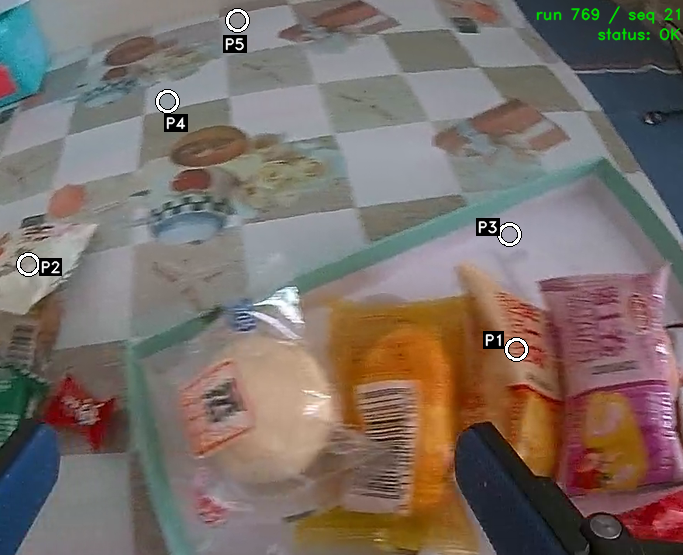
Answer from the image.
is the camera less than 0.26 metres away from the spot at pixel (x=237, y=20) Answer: no
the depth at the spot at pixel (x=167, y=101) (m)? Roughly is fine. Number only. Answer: 0.33
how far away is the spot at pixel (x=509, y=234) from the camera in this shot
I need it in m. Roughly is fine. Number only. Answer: 0.26
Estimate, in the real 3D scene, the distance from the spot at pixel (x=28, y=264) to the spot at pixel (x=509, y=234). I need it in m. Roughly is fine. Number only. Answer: 0.26
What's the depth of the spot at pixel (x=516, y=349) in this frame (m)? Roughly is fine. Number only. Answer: 0.18
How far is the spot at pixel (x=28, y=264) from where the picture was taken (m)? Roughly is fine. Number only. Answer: 0.21
